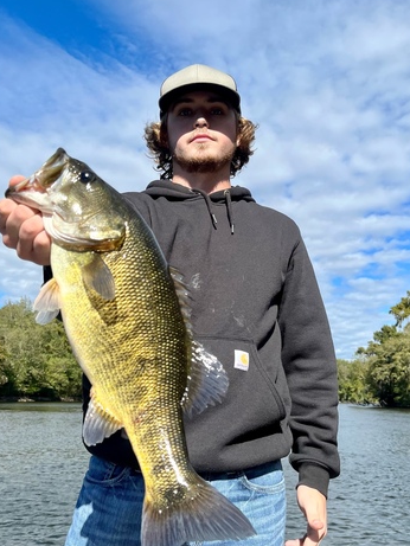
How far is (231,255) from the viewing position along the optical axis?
10.0ft

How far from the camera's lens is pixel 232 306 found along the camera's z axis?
2.90m

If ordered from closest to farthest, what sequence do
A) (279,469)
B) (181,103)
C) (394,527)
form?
(279,469)
(181,103)
(394,527)

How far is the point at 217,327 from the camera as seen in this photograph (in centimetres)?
285

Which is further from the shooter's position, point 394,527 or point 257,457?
point 394,527

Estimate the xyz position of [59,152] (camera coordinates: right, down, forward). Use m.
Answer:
(-0.62, -0.52, 2.50)

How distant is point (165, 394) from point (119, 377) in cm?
21

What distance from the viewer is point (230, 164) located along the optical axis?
153 inches

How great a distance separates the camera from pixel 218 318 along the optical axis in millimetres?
2874

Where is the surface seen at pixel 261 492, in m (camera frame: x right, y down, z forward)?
(0.26, 1.02, 2.76)

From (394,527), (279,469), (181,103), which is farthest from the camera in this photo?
(394,527)

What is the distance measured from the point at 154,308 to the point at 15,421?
133 feet

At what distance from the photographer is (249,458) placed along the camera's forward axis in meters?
2.69

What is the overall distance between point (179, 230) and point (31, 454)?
23.2 metres

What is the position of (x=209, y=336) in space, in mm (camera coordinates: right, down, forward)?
(20, 305, 2808)

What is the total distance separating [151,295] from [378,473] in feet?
71.2

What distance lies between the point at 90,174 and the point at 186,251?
29.6 inches

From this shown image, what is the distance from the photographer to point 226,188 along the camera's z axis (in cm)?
344

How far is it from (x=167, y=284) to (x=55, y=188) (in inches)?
24.3

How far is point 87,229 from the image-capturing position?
239cm

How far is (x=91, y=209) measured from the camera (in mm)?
2416

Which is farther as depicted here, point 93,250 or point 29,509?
point 29,509
